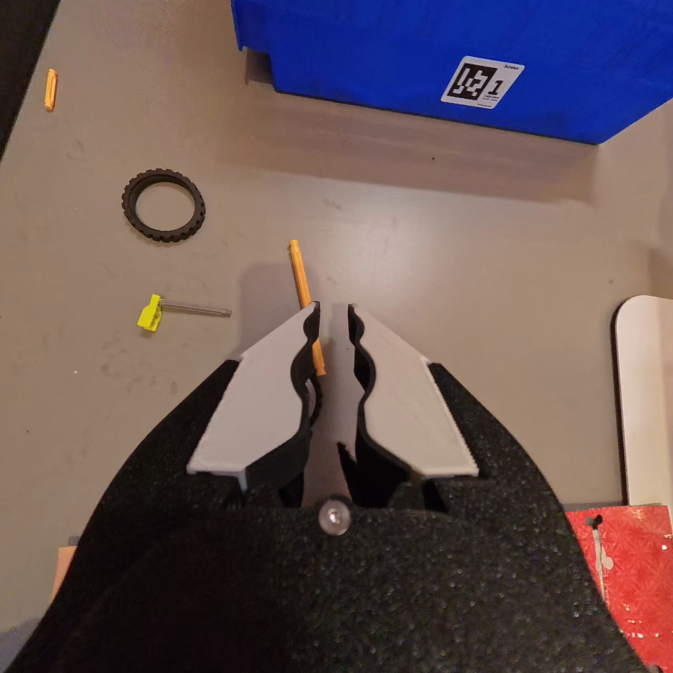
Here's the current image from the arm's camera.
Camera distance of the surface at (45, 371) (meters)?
Approx. 0.151 m
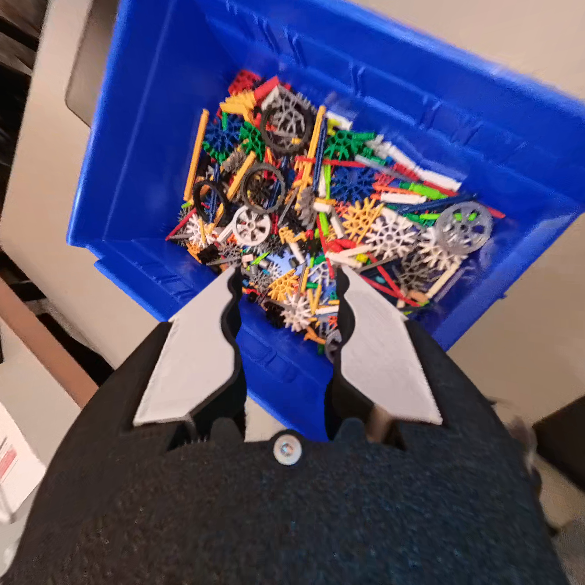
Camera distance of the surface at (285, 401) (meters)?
Approx. 0.178 m
